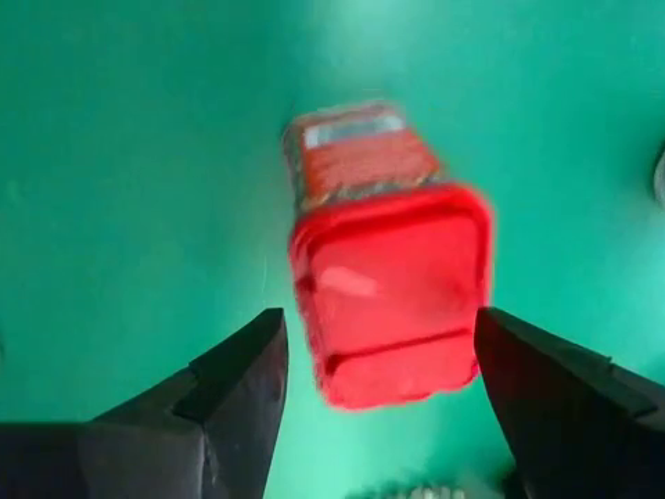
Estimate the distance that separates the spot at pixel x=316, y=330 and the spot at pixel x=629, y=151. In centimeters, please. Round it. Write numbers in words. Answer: seventeen centimetres
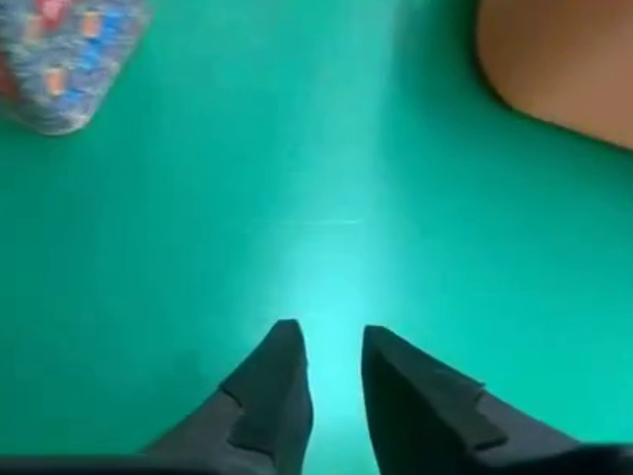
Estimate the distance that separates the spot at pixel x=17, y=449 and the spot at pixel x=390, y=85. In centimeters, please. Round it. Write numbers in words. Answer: eighteen centimetres
